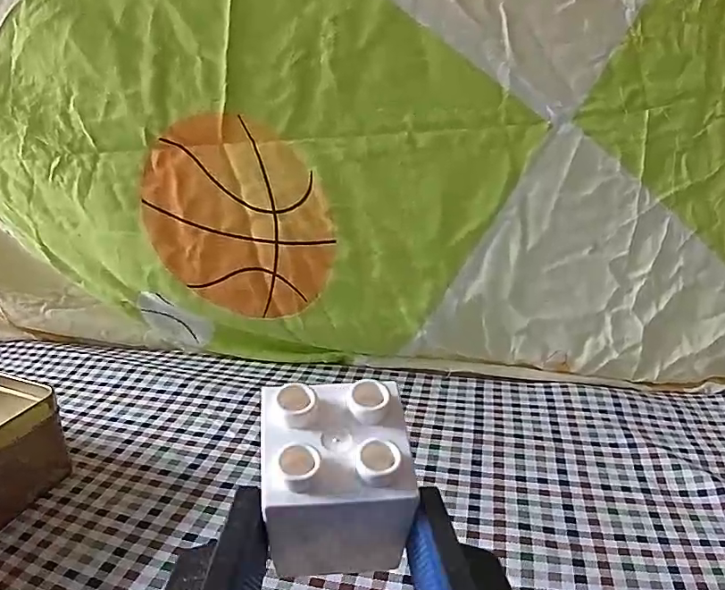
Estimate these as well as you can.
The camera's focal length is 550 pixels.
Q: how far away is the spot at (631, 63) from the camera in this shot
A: approximately 35.4 cm
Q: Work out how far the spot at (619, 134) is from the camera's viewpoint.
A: approximately 36.8 cm
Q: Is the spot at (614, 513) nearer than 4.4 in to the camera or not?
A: no
